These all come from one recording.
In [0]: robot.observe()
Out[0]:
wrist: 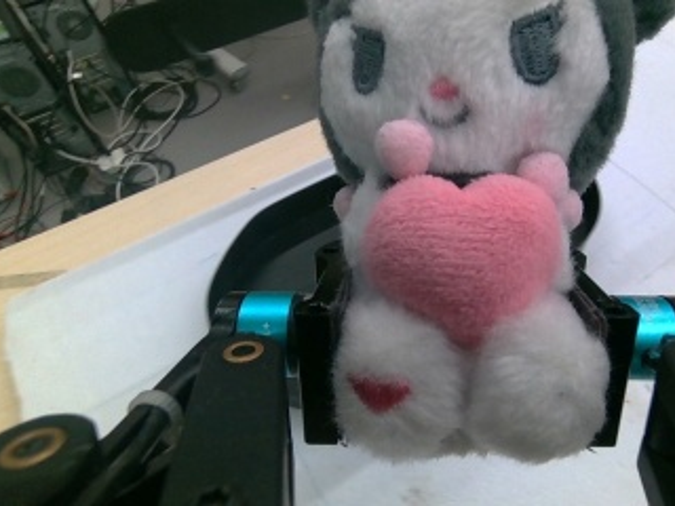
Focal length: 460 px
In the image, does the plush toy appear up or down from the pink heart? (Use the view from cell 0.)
up
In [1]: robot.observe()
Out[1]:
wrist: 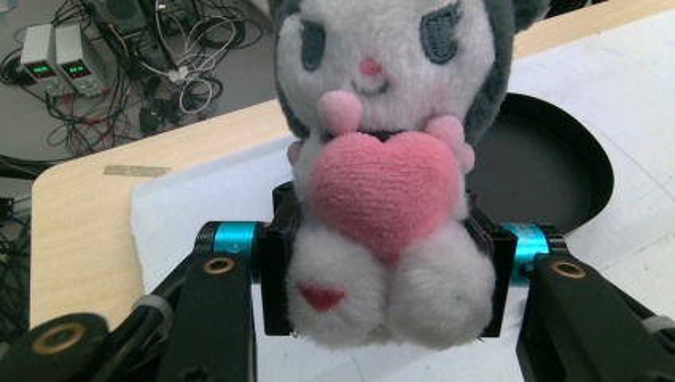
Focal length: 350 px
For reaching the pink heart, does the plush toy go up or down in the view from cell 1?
down
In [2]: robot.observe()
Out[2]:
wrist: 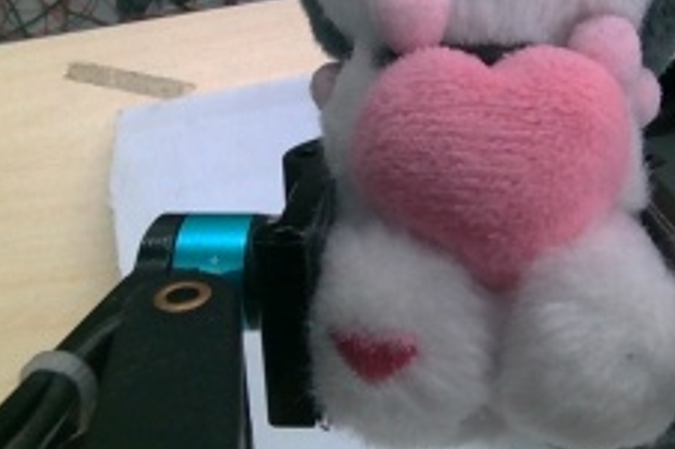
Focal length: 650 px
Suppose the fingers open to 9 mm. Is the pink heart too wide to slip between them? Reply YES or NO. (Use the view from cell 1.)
YES
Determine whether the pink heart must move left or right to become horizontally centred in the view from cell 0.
left
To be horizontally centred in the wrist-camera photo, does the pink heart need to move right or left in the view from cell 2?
left
